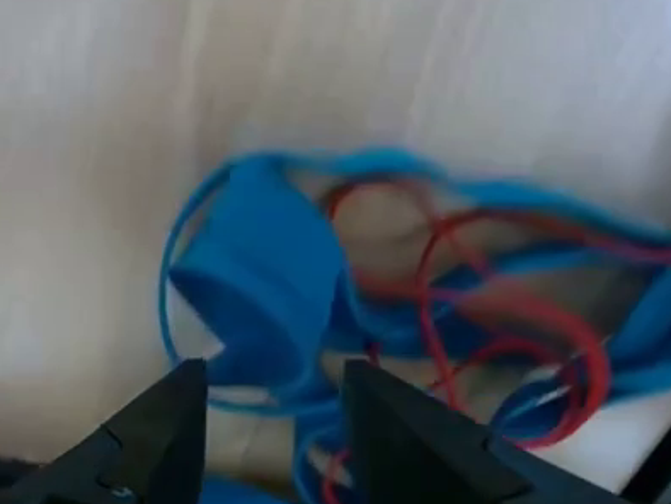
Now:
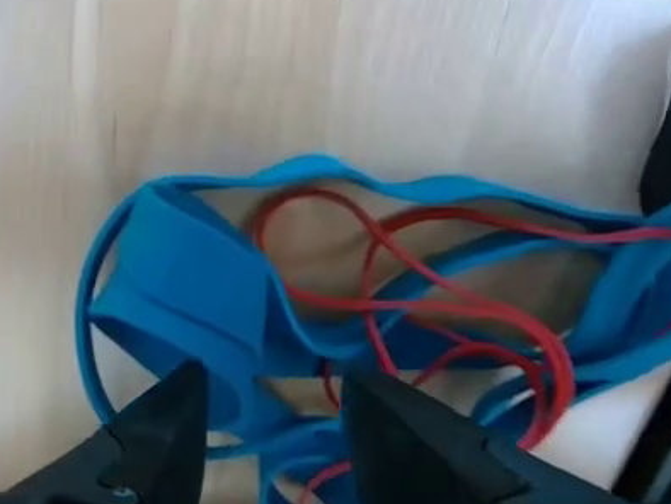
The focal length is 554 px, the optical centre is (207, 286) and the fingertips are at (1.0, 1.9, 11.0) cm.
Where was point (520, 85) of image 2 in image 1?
[600, 100]
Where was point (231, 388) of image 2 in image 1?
[297, 353]
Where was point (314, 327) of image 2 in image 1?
[370, 307]
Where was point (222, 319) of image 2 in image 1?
[299, 289]
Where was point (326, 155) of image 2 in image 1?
[404, 149]
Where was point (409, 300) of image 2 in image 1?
[462, 292]
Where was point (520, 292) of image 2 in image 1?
[568, 296]
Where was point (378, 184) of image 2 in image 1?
[449, 182]
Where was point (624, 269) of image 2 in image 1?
[667, 288]
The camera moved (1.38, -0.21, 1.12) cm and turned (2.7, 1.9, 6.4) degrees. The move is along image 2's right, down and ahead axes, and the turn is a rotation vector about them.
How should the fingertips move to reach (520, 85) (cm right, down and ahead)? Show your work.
Same point in image 1: (600, 100)
Lens distortion: small, but the point shifts too little to triangulate reliably
Depth by eye ≈ 13.6 cm
Right of the camera = (x − centre x) × depth ÷ focal length = (520 − 207) × 13.6 ÷ 554 = 7.7 cm
Down from the camera = (y − centre y) × depth ÷ focal length = (85 − 286) × 13.6 ÷ 554 = -4.9 cm
Offset = (right, down, depth) − fingertips = (7.7, -4.9, 13.6) − (1.0, 1.9, 11.0) = (6.7, -6.8, 2.6) cm
Is that point where the fingertips would close? no
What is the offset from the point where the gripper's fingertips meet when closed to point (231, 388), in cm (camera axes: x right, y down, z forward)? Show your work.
Same point in image 1: (297, 353)
Lens distortion: small
Corrected for the turn = (297, 353) rotated by (-2.7, -1.9, -6.4) degrees = (287, 370)
Shift in x = 287 − 231 = 56 px
Pixels from centre = 287 − 207 = 80 px
Depth = (focal length × move right − pixels from centre × move ahead) ÷ shift = (554 × 1.38 − 80 × 1.12) ÷ 56 = (764.52 − 89.6) ÷ 56 = 674.92 ÷ 56 = 12.1 cm
Right of the camera = (x − centre x) × depth ÷ focal length = (231 − 207) × 12.1 ÷ 554 = 0.5 cm
Down from the camera = (y − centre y) × depth ÷ focal length = (388 − 286) × 12.1 ÷ 554 = 2.2 cm
Offset = (right, down, depth) − fingertips = (0.5, 2.2, 12.1) − (1.0, 1.9, 11.0) = (-0.5, 0.3, 1.1) cm
Is that point where the fingertips would close? maybe
